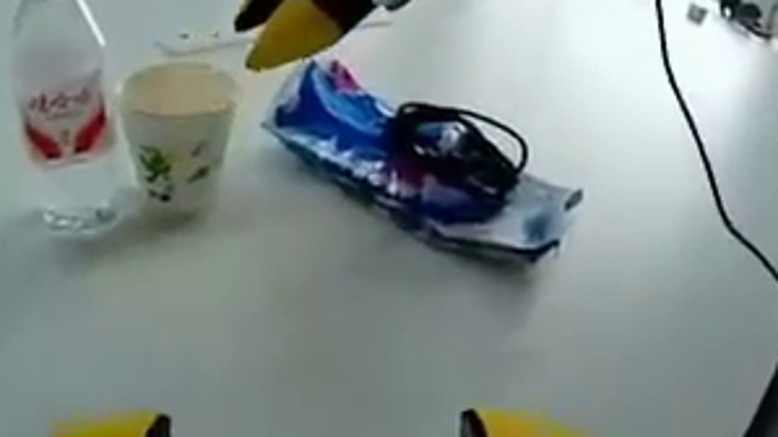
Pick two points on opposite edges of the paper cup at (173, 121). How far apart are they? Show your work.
True span ≈ 9.5 cm
Endpoints: (152, 201), (191, 55)
Apparent span = sqrt((191 - 152)^2 + (201 - 55)^2) = 151 px
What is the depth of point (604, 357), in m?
0.278
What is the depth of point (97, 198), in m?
0.304
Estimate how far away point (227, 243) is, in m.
0.327
